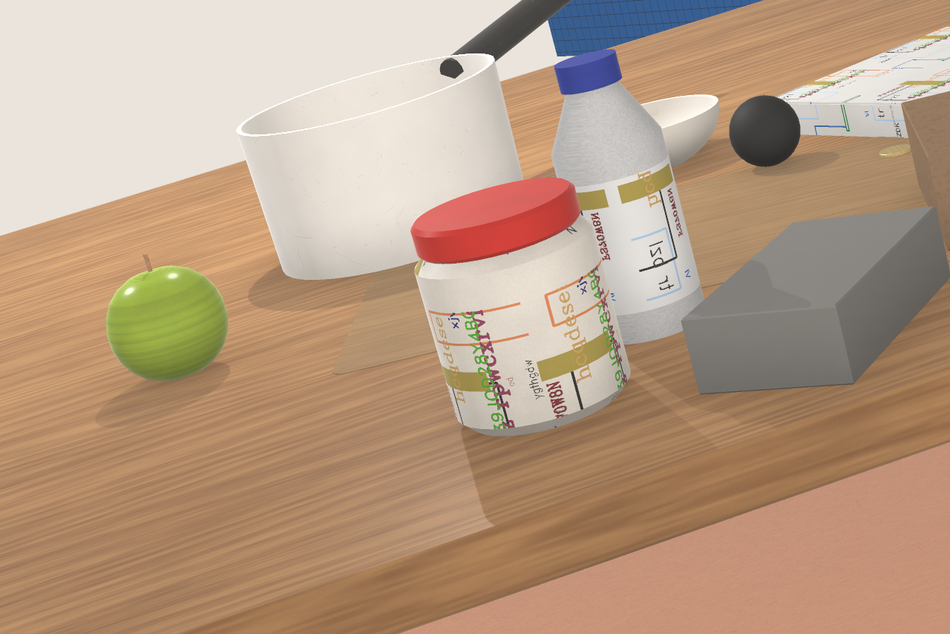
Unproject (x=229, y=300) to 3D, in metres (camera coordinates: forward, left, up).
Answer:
(1.324, 0.154, 0.010)

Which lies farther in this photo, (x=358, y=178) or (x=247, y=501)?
(x=358, y=178)

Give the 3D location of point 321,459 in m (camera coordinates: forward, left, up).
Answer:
(0.969, 0.070, -0.065)

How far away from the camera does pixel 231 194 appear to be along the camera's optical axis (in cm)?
167.4

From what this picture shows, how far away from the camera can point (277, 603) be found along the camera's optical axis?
81.6cm

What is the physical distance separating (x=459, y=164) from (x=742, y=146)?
17.1 cm

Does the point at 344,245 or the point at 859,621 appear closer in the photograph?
the point at 344,245

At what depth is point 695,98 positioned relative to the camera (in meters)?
1.380

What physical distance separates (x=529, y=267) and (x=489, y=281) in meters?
0.018

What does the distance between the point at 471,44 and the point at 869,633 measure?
1115 millimetres

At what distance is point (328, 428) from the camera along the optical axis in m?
1.011

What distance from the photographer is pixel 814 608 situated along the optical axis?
7.836 ft

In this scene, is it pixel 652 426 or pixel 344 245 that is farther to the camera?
pixel 344 245

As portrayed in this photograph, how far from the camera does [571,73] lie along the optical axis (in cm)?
98.7

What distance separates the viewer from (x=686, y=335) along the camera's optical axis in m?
0.906

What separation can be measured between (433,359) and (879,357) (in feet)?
0.861

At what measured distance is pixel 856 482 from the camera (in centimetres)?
270.3
